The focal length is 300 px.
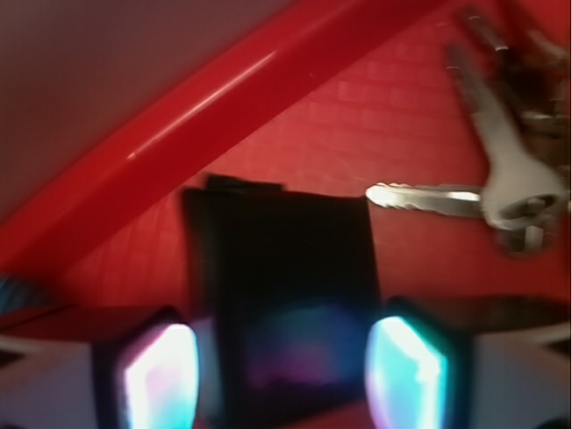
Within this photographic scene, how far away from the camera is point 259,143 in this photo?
0.092 metres

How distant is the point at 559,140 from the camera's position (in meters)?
0.077

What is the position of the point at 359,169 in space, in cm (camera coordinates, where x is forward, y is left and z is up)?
(8.8, -2.6, 1.5)

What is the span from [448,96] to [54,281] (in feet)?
0.456

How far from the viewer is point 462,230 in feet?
0.274

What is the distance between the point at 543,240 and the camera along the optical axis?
0.255 ft

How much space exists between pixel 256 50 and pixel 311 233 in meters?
0.053

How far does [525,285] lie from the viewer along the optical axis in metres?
0.080

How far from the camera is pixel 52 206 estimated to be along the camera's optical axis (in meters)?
0.081

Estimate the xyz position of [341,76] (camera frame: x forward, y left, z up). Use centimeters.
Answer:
(9.2, -2.2, 4.5)

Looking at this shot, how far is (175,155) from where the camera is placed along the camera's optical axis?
86 mm

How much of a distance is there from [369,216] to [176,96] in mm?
65

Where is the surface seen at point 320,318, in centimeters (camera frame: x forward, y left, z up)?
(7.5, -1.2, -2.5)

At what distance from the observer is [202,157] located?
0.296ft

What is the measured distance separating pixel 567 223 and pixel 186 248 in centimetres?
11.3

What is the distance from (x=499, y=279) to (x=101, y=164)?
4.66 inches

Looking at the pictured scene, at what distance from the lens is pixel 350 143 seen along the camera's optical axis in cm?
8.9

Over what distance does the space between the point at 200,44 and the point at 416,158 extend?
0.069 metres
